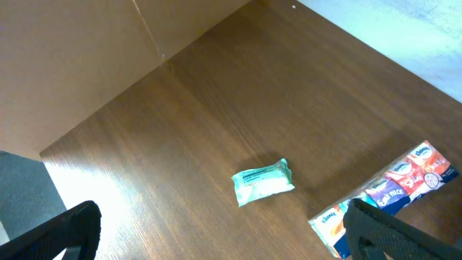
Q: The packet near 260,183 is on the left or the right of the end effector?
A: right
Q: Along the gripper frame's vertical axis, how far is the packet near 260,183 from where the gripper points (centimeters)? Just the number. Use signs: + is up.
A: -21
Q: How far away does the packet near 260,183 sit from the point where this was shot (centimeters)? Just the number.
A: 44
